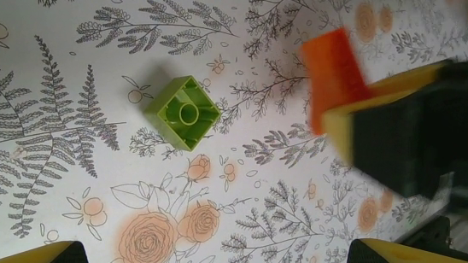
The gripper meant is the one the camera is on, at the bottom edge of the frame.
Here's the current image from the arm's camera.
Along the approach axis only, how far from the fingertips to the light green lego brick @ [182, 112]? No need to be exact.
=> Still 11 cm.
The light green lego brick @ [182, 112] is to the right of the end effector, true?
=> No.
